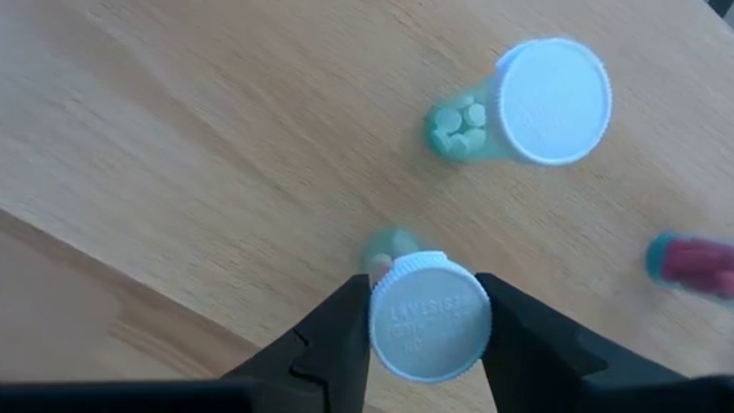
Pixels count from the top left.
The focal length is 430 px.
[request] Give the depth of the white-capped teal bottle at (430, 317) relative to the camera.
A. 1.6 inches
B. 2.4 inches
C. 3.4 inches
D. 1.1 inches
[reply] C
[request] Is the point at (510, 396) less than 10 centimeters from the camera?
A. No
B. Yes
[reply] B
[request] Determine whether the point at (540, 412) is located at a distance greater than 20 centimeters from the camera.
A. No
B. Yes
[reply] A
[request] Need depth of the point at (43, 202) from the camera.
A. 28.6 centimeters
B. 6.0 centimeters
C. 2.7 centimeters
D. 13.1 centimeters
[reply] D
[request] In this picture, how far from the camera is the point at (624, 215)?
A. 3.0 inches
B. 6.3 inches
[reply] B
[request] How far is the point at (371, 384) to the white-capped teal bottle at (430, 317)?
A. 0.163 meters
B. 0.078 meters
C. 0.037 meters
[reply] B
